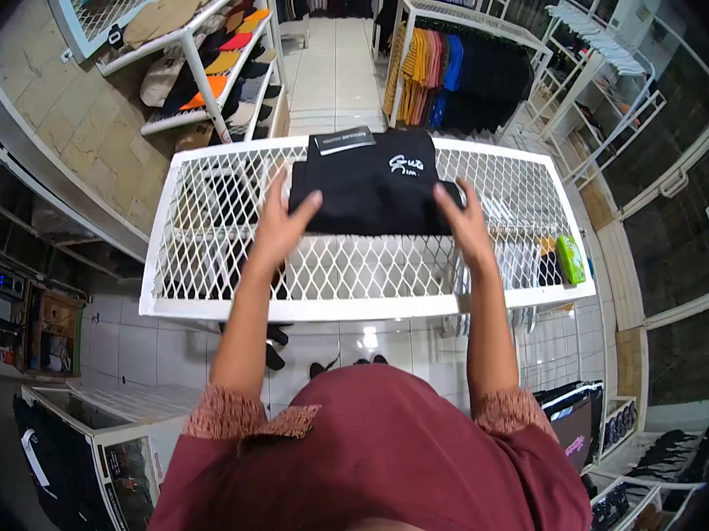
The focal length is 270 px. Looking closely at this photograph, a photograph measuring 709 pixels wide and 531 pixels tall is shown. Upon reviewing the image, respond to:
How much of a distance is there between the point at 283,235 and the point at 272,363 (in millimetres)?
685

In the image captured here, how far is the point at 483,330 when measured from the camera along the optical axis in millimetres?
374

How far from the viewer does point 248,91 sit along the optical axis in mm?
970

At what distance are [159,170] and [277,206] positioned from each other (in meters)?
0.671

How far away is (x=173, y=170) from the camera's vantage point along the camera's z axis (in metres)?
0.509

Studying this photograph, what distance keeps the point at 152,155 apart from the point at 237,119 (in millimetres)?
379

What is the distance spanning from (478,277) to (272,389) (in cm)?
131.0

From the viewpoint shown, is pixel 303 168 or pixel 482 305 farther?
pixel 303 168

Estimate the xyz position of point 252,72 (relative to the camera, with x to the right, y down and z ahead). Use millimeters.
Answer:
(-494, -948, 1023)

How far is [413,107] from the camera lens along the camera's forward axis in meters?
1.635

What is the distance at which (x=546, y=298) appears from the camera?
449mm

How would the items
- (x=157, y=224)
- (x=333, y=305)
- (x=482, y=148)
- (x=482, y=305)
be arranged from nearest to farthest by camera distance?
(x=482, y=305)
(x=157, y=224)
(x=482, y=148)
(x=333, y=305)

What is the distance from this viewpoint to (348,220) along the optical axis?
437 millimetres

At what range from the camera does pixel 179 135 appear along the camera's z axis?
2.368 ft

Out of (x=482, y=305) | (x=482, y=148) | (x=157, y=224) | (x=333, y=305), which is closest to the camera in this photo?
(x=482, y=305)

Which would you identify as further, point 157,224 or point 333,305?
point 333,305

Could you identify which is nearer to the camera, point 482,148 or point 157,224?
point 157,224

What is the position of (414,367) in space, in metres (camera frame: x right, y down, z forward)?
(0.338, 0.570, 1.427)

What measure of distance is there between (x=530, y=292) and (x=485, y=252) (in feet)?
0.628

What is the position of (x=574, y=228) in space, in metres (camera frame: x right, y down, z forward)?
(0.542, -0.090, 0.505)

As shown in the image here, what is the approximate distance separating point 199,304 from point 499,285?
48.8 cm

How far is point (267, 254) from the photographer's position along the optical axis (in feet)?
1.130

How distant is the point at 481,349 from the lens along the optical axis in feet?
1.229
